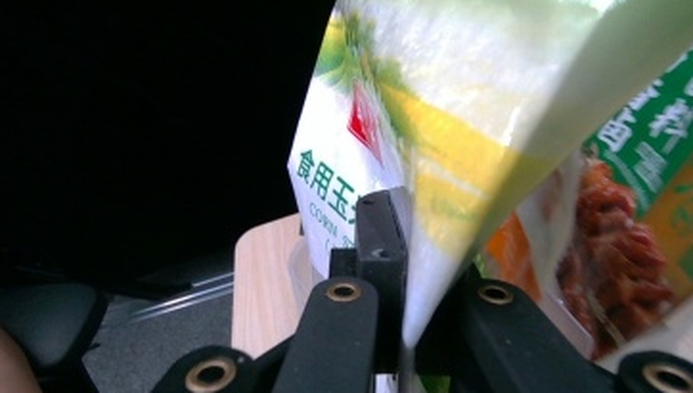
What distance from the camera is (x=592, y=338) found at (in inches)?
9.62

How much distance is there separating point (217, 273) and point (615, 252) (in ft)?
3.92

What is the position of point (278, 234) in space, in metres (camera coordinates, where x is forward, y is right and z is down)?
(0.444, -0.072, 0.041)

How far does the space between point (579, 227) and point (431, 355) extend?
251 mm

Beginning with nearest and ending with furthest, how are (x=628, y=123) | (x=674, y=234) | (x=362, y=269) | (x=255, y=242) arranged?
(x=362, y=269) < (x=674, y=234) < (x=628, y=123) < (x=255, y=242)

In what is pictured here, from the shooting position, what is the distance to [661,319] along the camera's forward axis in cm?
19.7

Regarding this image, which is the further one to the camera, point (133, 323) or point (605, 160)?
point (133, 323)

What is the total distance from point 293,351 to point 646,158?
0.828ft

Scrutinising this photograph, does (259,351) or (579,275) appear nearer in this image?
(579,275)

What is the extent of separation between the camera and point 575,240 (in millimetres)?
287

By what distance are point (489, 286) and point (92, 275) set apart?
131.2cm

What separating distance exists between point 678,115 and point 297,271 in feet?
0.79

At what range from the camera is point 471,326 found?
67mm

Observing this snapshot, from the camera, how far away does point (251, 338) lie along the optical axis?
14.20 inches

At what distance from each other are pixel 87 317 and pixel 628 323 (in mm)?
406

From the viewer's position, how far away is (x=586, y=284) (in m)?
0.27

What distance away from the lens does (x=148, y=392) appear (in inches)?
42.33

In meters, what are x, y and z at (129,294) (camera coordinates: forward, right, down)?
(1.234, -0.642, 0.289)

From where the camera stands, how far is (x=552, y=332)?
6.2cm

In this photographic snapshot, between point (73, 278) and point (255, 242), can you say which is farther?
point (73, 278)

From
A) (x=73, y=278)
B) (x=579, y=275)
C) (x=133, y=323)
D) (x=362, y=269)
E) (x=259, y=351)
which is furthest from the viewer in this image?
(x=133, y=323)

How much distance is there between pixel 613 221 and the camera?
0.806 feet

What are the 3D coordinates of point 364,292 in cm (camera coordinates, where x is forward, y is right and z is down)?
(7.2, 0.3, 1.7)
